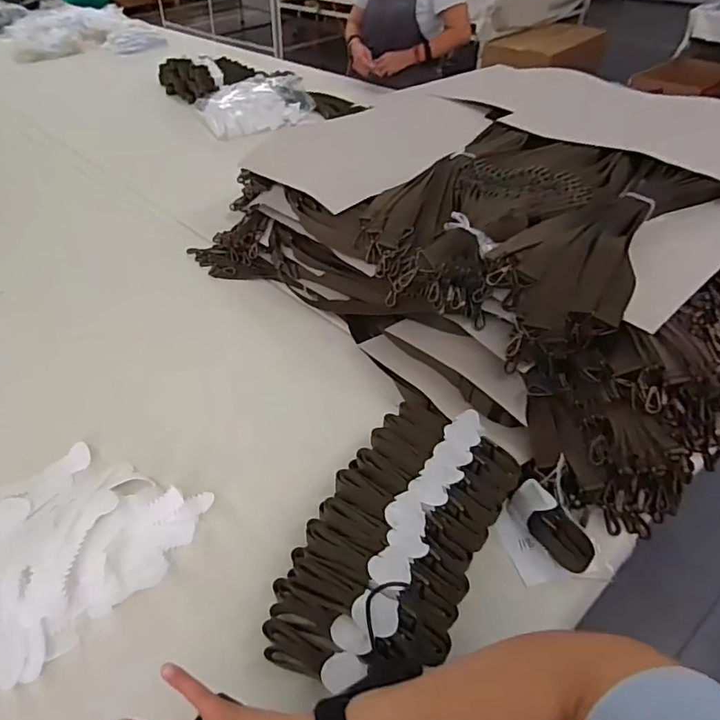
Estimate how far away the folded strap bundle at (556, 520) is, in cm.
71.7
